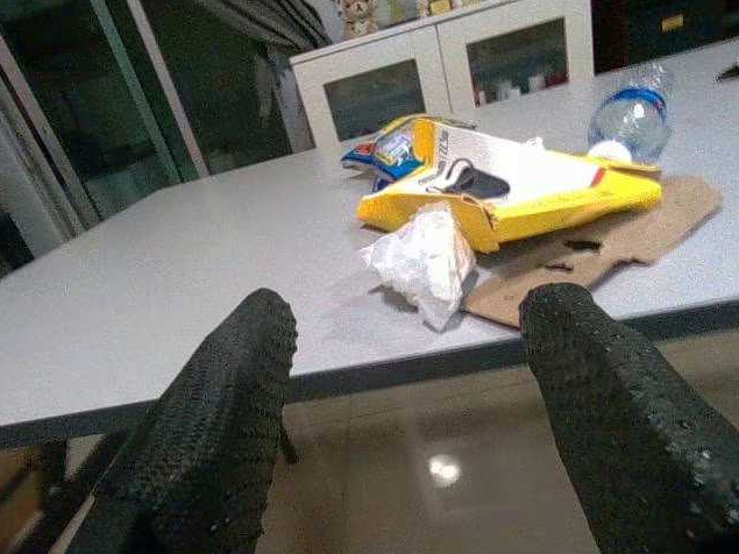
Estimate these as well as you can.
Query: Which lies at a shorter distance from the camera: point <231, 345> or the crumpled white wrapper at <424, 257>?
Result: Point <231, 345>, it seems.
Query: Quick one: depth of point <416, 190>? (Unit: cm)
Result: Depth: 39.0 cm.
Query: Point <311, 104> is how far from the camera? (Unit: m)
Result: 1.191 m, roughly.
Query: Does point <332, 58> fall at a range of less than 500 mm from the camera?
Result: nope
